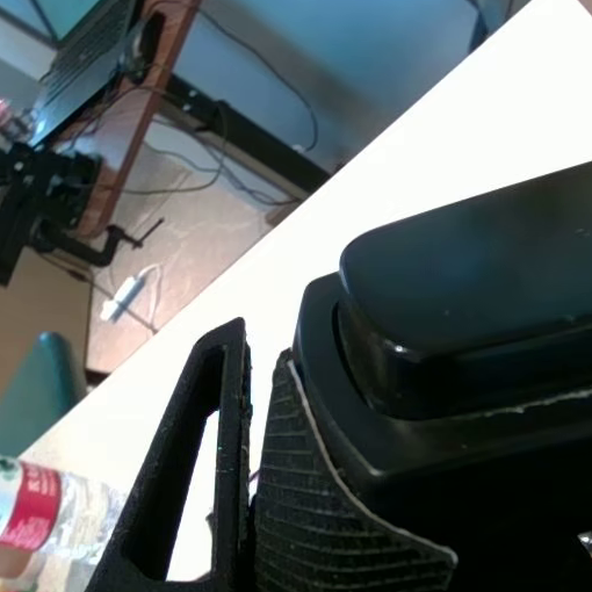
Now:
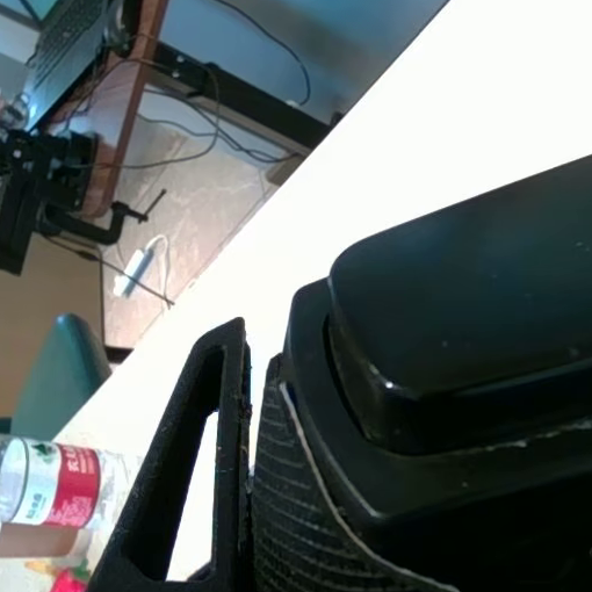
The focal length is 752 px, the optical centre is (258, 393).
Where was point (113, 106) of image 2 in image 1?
[120, 130]
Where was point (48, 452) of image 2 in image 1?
[9, 468]
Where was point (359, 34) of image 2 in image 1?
[369, 88]
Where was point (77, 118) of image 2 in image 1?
[83, 139]
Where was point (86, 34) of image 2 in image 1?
[102, 58]
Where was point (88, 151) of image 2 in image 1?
[90, 172]
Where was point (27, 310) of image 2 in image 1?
[10, 325]
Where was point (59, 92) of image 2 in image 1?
[69, 111]
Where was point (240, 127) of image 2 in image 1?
[244, 166]
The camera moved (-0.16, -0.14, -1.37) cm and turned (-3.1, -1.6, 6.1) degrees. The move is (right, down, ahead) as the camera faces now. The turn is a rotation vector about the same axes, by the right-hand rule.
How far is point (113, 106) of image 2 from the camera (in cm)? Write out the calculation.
In image 1: (120, 130)
Lens distortion: small
With the camera's turn undone = (120, 130) rotated by (3.1, 1.6, -6.1) degrees = (109, 100)
Shift in y = 100 - 106 = -6 px, too small to triangulate
Estimated depth ≈ 106.6 cm
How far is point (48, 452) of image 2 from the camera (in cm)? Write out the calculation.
In image 1: (9, 468)
Lens distortion: small
With the camera's turn undone = (9, 468) rotated by (3.1, 1.6, -6.1) degrees = (40, 451)
Shift in x = 40 - 48 = -8 px, too small to triangulate
Estimated depth ≈ 57.2 cm
